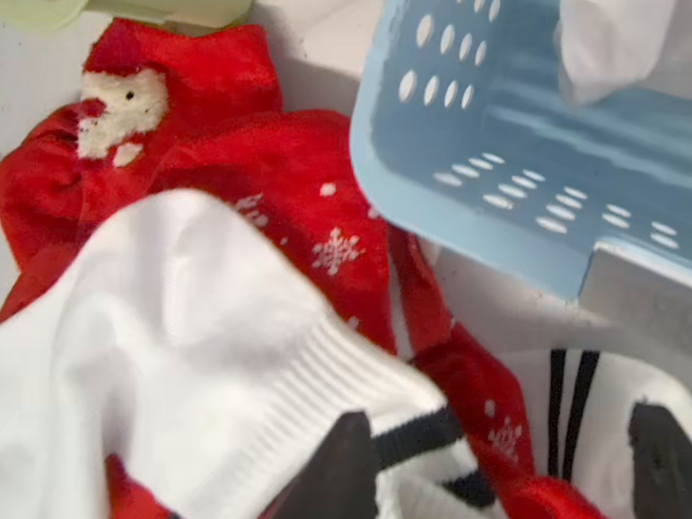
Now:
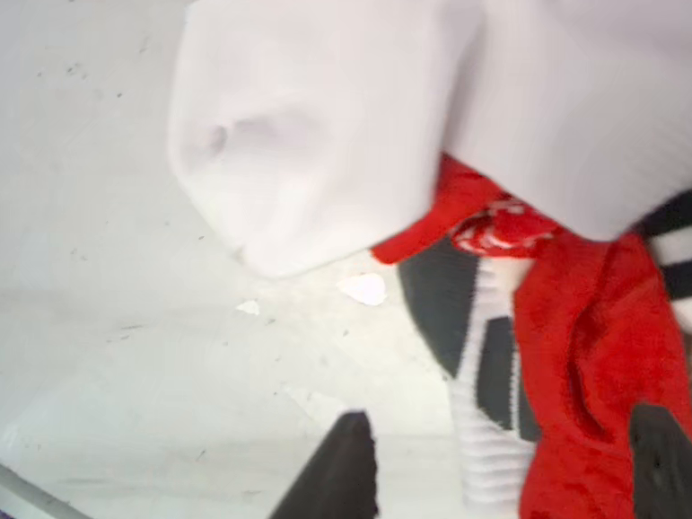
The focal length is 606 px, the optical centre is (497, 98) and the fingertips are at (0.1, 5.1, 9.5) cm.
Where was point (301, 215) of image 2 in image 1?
out of view
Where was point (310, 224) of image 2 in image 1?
out of view
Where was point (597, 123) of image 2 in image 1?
[208, 438]
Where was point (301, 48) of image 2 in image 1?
[7, 396]
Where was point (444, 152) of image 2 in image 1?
[115, 471]
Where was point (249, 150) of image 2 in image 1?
out of view
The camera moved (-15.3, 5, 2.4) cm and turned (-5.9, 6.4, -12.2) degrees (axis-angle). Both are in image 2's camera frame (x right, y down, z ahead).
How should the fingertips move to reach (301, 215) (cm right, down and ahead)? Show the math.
Match in image 1: out of view, so can't triangulate
Depth by eye ≈ 17.4 cm
Right of the camera ≈ -5.6 cm
Down from the camera ≈ 3.1 cm
Offset = (right, down, depth) - fingertips = (-5.6, 3.1, 17.4) - (0.1, 5.1, 9.5) = (-5.7, -2.0, 7.9) cm
Is that point where the fingertips would close? no
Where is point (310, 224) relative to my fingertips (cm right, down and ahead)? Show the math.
Match in image 1: out of view, so can't triangulate
Depth by eye ≈ 17.3 cm
Right of the camera ≈ -5.4 cm
Down from the camera ≈ 3.4 cm
Offset = (right, down, depth) - fingertips = (-5.4, 3.4, 17.3) - (0.1, 5.1, 9.5) = (-5.5, -1.7, 7.8) cm
Is that point where the fingertips would close? no
